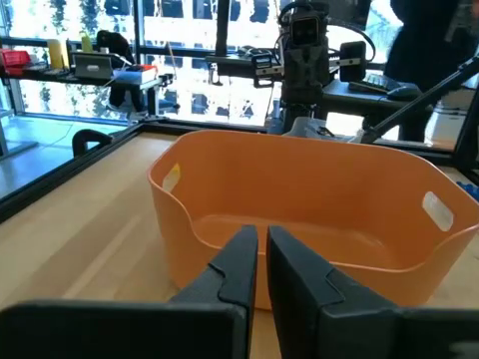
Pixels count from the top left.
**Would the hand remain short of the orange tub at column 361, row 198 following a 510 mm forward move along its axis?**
nope

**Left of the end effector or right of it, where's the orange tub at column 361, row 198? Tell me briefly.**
The orange tub at column 361, row 198? right.

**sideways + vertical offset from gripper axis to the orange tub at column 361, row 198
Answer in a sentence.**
Move 158 mm right and 104 mm down.

